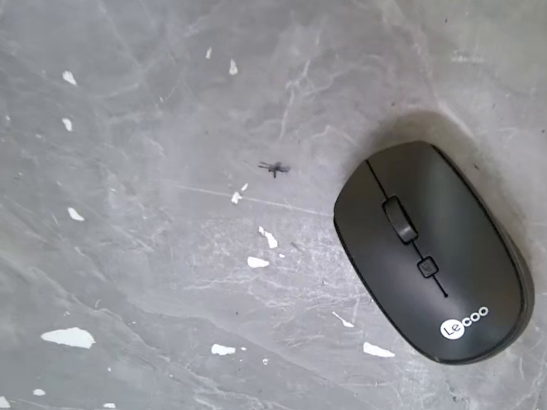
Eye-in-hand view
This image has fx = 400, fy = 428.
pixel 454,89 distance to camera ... 15 centimeters
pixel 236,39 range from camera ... 17 centimeters
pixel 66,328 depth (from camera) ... 25 centimeters
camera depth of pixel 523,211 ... 15 centimeters
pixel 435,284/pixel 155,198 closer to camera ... pixel 435,284
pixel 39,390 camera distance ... 27 centimeters
